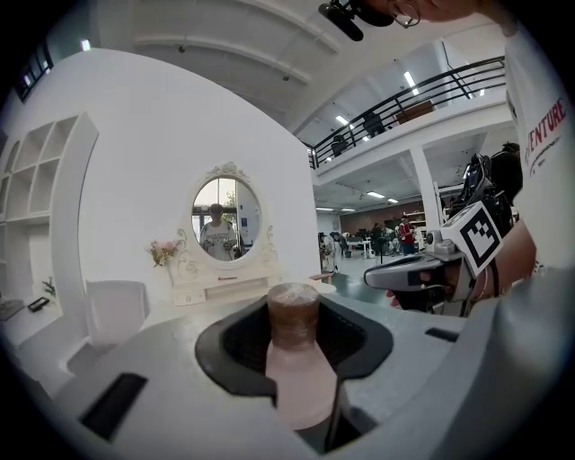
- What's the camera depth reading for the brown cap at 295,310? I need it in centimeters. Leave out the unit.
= 7.2
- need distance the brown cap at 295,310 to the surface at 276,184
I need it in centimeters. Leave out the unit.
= 109.8
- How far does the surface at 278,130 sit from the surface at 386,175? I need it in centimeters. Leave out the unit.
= 376.4
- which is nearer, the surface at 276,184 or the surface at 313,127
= surface at 276,184
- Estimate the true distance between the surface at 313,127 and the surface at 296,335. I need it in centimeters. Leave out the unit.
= 610.5
